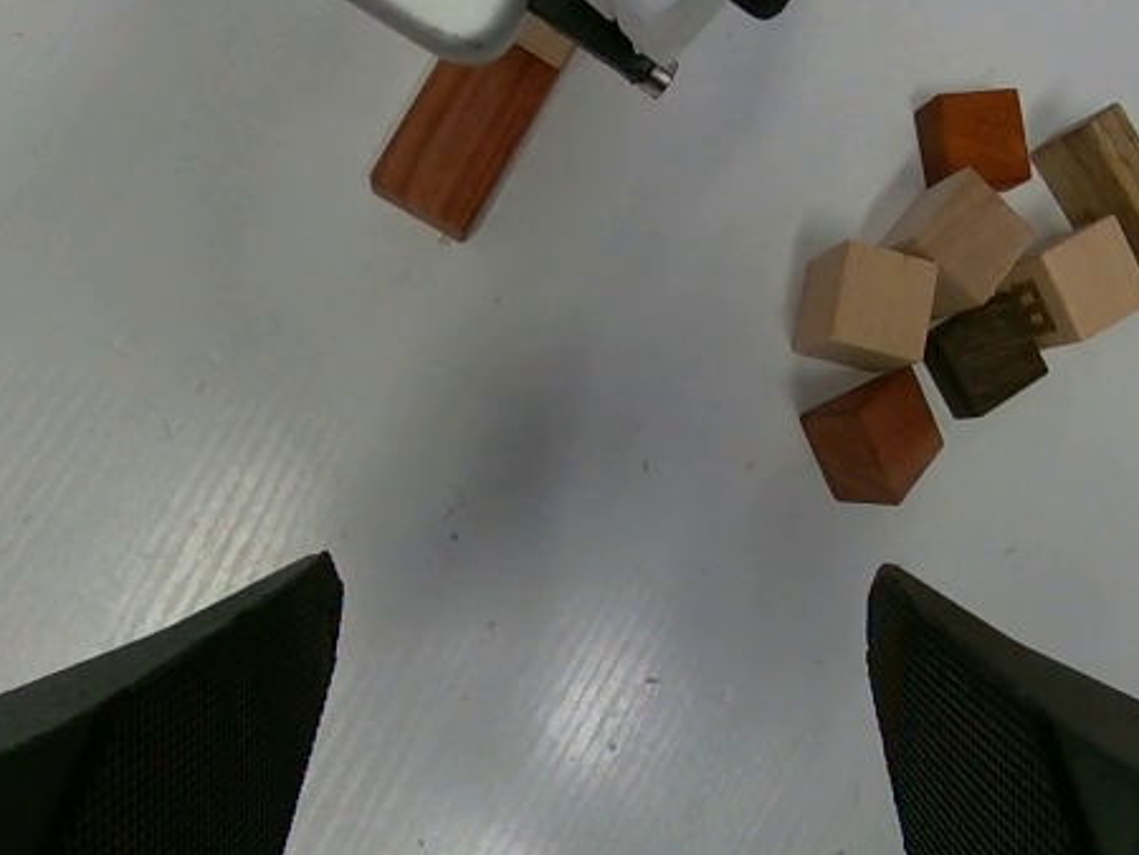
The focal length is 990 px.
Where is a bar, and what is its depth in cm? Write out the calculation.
Pixel: (469, 140)
Endpoints: (412, 216), (514, 44)
Size in pixels = √((514 - 412)² + (216 - 44)²) = 200 px
Physical size ≈ 5.6 cm
Depth = focal length · physical size / size in pixels = 990 · 5.6 / 200 = 27.7 cm
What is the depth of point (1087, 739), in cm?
8.3
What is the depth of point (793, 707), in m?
0.305
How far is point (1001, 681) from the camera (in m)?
0.097
